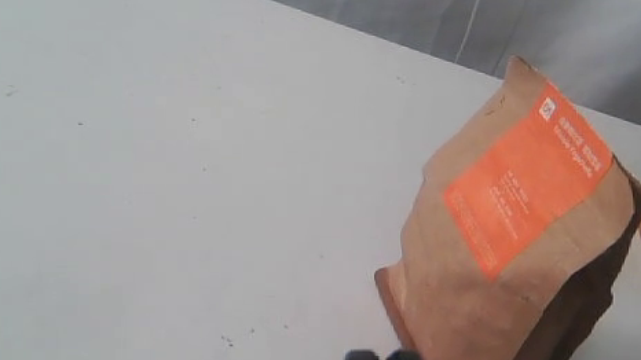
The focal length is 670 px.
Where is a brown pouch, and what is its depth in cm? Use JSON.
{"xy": [513, 252], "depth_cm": 33.0}
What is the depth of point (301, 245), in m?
0.458
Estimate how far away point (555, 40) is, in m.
0.829
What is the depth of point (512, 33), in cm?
83.1
